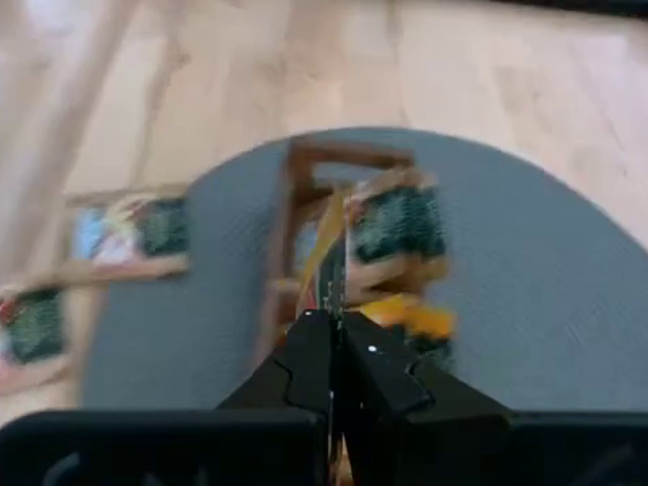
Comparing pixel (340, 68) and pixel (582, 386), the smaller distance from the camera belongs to pixel (582, 386).
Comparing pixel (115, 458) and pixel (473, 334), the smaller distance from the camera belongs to pixel (115, 458).
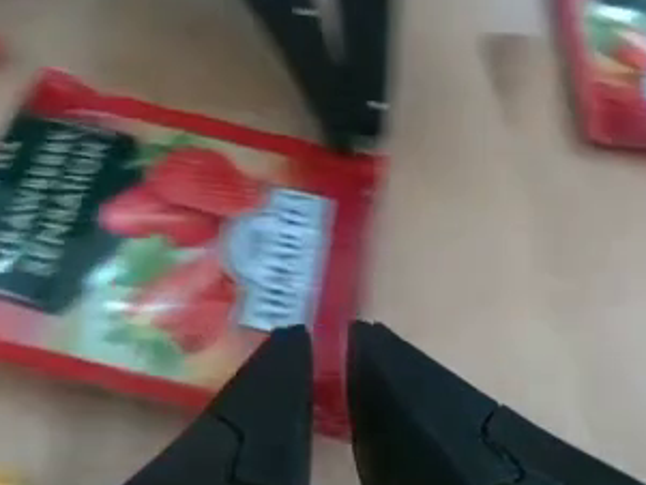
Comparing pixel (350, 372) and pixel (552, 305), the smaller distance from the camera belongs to pixel (350, 372).
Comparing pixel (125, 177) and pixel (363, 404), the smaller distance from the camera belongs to pixel (363, 404).
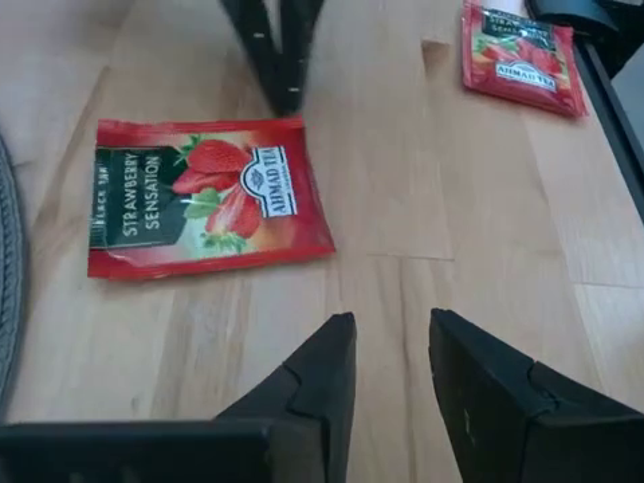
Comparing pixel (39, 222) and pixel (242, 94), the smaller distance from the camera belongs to pixel (39, 222).
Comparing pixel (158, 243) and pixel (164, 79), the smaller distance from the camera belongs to pixel (158, 243).
